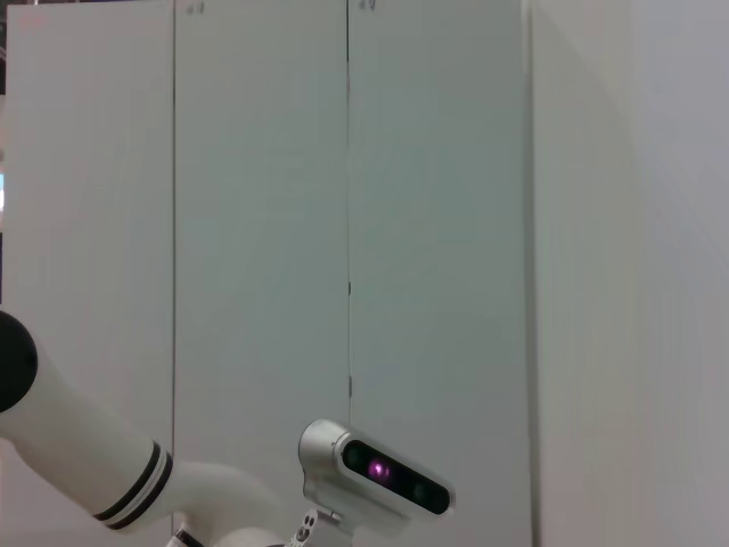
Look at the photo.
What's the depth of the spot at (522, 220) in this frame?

1.38 meters.

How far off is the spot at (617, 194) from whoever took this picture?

0.97 meters.

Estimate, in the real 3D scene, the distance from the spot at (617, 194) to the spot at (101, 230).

1.04 meters.

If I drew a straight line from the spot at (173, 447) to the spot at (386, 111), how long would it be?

0.82 meters.

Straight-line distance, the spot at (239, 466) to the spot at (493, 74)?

0.95 meters.

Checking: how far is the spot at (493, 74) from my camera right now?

1.41 meters.

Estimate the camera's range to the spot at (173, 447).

1.44 meters.

